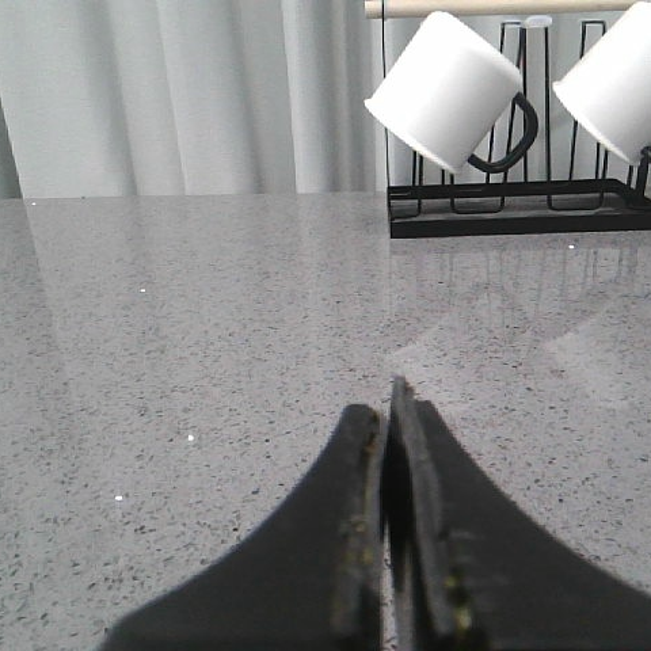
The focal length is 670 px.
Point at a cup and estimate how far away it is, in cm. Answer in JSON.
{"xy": [445, 91], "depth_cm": 47.6}
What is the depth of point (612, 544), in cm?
22.5
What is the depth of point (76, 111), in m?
0.673
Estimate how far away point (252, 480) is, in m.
0.261
